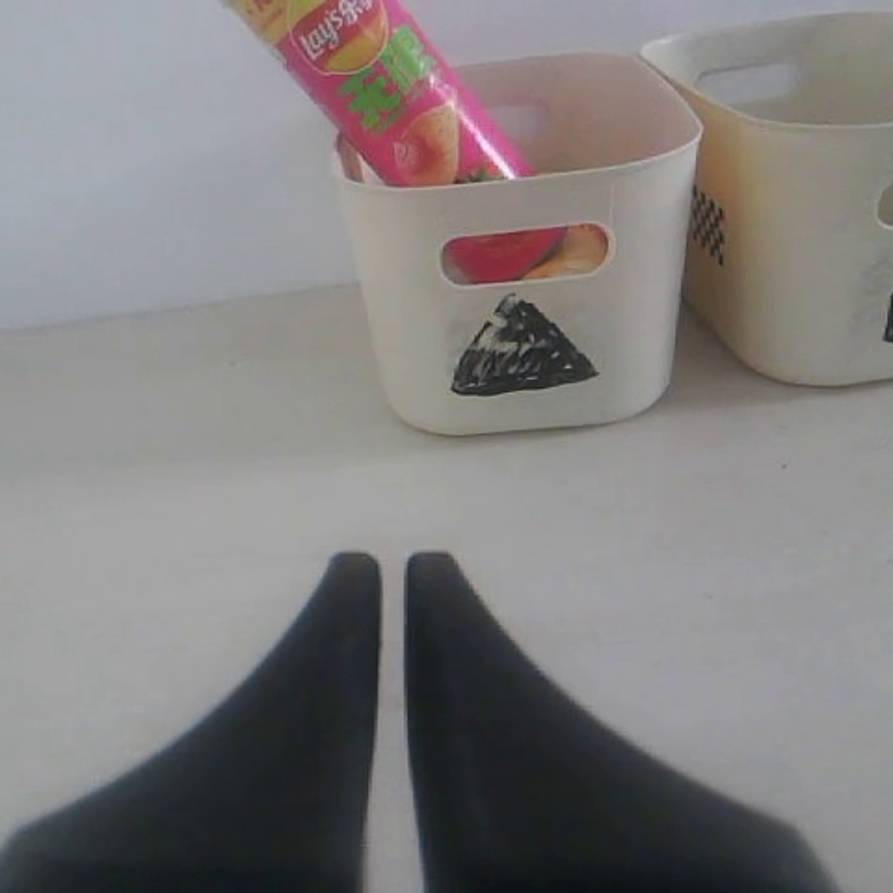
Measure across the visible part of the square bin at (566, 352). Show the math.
Physical span ~ 15.5 cm
Edge pixels: (356, 259), (684, 230)
Span in pixels = sqrt((684 - 356)**2 + (259 - 230)**2) = 329 px
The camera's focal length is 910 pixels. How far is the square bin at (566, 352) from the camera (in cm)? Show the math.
Distance = focal length * physical span / span in pixels = 910 * 15.5 / 329 = 42.9 cm
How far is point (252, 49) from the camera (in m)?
0.59
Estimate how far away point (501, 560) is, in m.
0.40
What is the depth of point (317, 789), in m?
0.06
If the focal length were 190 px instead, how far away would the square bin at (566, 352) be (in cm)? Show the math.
Distance = focal length * physical span / span in pixels = 190 * 15.5 / 329 = 9.0 cm
